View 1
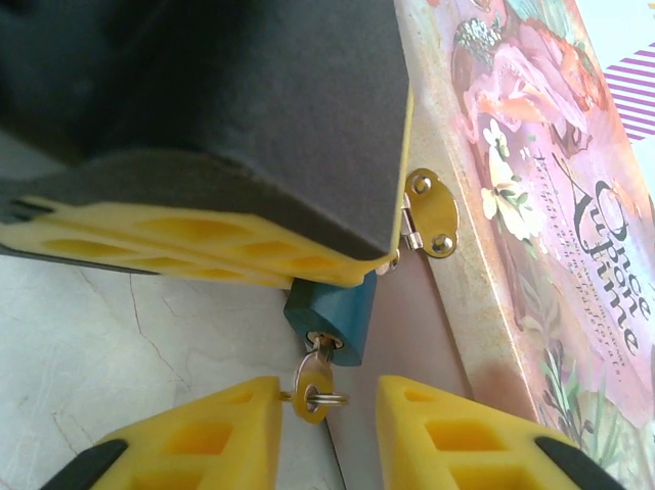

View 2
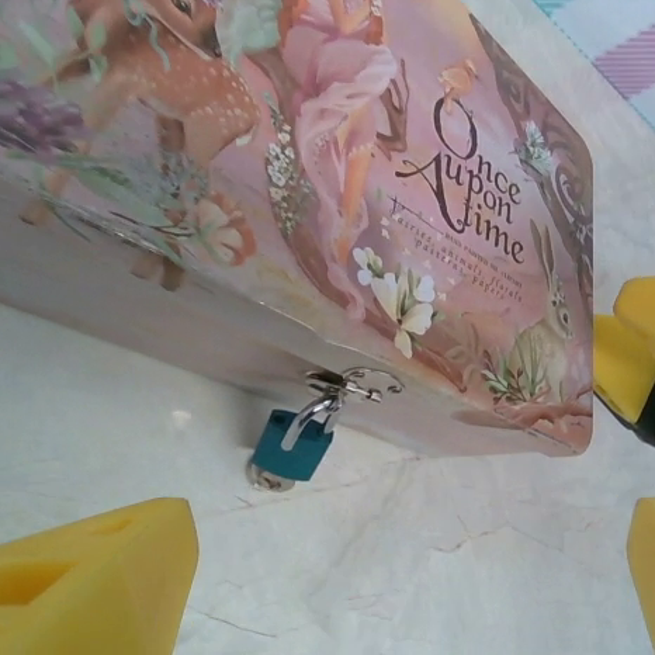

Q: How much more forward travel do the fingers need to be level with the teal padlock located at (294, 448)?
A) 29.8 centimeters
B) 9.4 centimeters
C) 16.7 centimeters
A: B
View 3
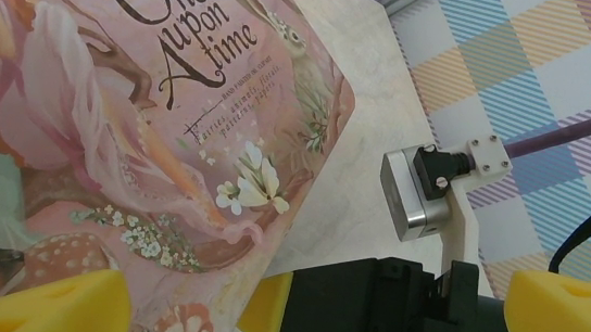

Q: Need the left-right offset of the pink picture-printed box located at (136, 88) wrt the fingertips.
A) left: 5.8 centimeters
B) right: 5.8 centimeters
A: A
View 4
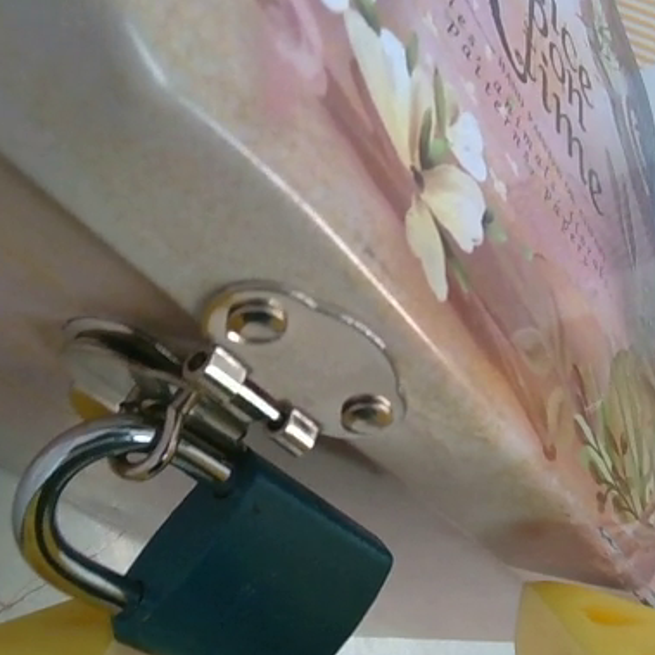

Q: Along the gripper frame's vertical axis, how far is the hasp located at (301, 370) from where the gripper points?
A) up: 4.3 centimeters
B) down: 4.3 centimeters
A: A
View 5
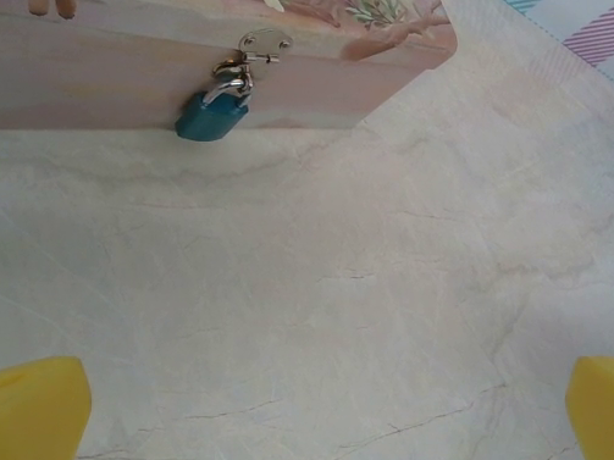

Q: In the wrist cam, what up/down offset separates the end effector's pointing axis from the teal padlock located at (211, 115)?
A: Up: 1.6 centimeters.
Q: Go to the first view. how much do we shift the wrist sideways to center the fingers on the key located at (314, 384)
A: Left: 0.3 centimeters.
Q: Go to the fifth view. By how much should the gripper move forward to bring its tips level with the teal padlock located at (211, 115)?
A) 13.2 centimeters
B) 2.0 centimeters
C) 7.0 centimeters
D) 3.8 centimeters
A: A
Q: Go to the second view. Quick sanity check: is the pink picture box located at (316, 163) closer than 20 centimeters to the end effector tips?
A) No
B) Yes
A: B
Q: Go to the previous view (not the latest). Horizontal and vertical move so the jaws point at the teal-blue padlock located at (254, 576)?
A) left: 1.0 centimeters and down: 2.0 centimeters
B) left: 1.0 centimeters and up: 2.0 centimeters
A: B
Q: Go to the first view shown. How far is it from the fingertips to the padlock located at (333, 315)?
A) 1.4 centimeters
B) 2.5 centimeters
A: B
